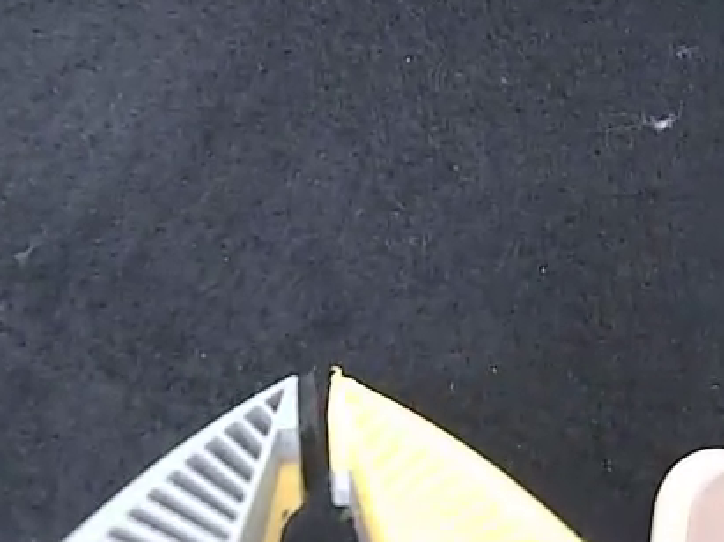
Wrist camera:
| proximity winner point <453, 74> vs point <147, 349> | Point <147, 349>. |
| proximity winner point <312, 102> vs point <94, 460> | Point <94, 460>. |
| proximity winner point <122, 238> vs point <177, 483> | Point <177, 483>. |
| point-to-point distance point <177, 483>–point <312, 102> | 13.5 centimeters. |
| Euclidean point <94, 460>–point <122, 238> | 5.3 centimeters. |
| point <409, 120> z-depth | 22.0 centimeters. |
